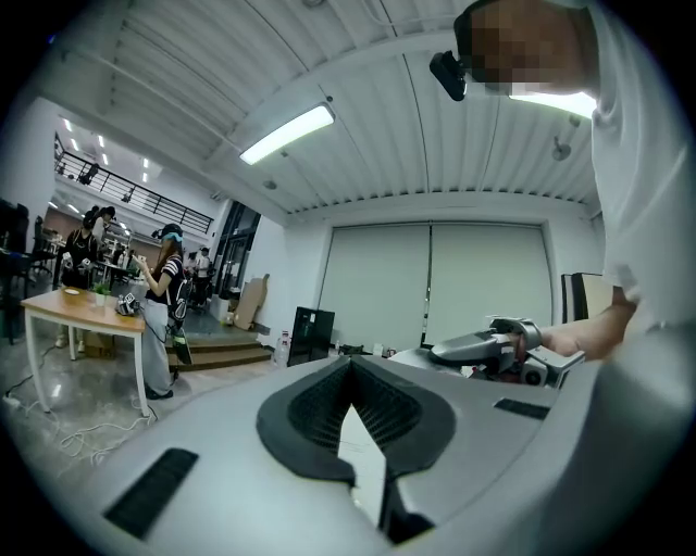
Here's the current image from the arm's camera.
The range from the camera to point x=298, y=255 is 3311 mm.
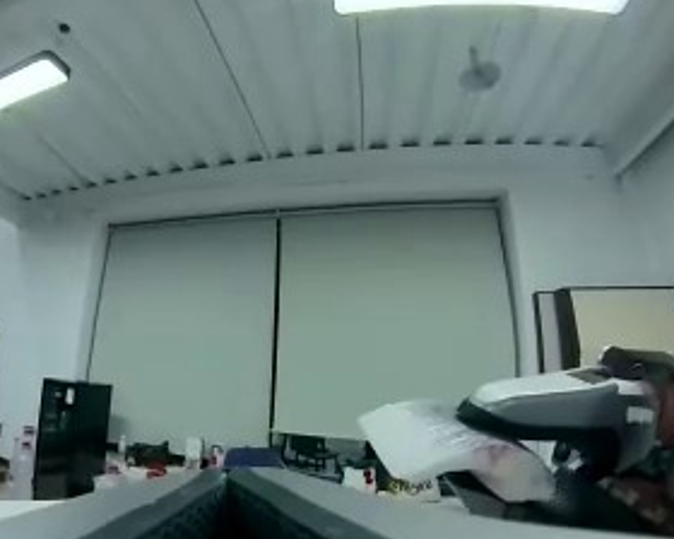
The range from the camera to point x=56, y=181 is 2949 mm.
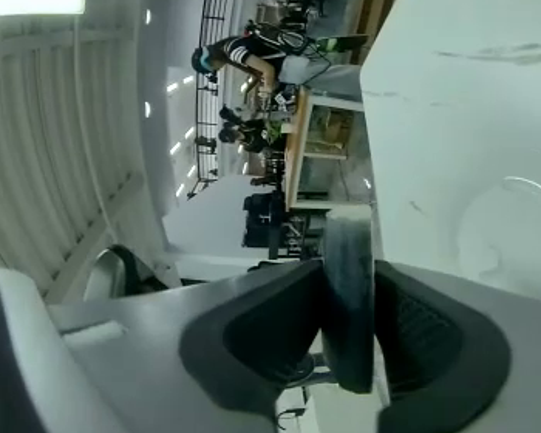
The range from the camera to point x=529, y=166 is 90 mm.
